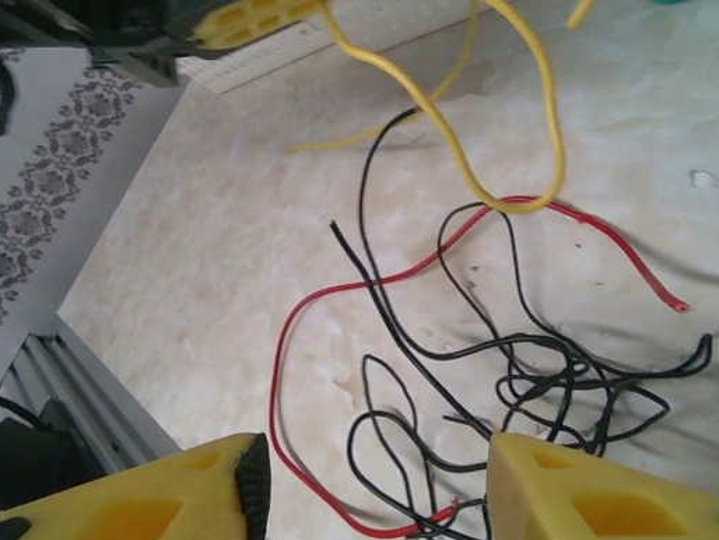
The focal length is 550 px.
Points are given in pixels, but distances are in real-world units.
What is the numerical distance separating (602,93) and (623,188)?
57 millimetres

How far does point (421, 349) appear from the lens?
26.2cm

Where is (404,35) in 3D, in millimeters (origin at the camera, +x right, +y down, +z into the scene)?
(32, -165, 382)

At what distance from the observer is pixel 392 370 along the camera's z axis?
10.65 inches

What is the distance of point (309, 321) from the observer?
1.087 feet

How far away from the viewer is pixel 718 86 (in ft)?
0.703

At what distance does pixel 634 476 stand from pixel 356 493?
0.655 ft

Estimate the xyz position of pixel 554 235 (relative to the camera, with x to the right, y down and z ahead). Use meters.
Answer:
(0.086, -0.015, 0.239)

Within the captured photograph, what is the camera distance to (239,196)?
0.470 m

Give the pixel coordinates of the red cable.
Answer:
(277, 374)

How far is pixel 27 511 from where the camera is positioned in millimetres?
69

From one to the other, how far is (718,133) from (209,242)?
0.377 m

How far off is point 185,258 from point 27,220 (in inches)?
13.35

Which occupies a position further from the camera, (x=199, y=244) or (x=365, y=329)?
(x=199, y=244)

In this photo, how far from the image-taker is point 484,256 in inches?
10.27

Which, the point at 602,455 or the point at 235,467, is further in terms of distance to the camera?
the point at 602,455

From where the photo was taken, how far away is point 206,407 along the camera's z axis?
1.206 ft

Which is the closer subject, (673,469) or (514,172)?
(673,469)
